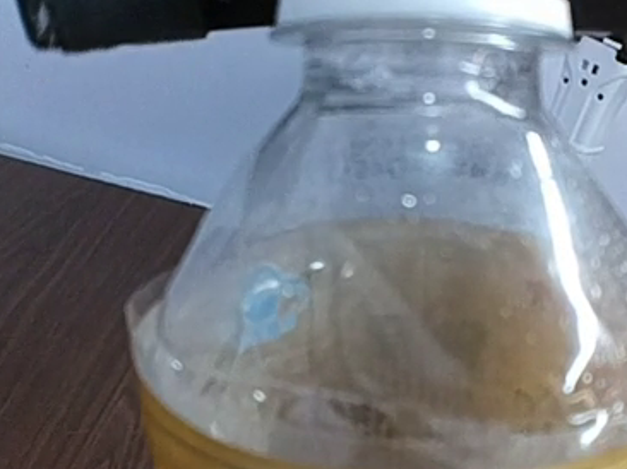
**From where this photo was taken, how far away is the surface at (24, 106)? Use inches.**
29.9 inches from the camera.

**Of the surface at (60, 101) and the surface at (117, 295), is the latter farther from the camera?**
No.

**Depth comparison between the surface at (242, 93) and the surface at (72, 464): which is farther?**
The more distant is the surface at (242, 93).

**Which is further into the scene, the surface at (131, 428) or the surface at (47, 166)?**
The surface at (47, 166), it's more distant.

**I'm wondering how far the surface at (131, 428) is from the surface at (242, 93). Use inches.**
17.1 inches

**How far does the surface at (24, 106) sit from the surface at (72, 464)? Use inches.**
I get 22.4 inches.

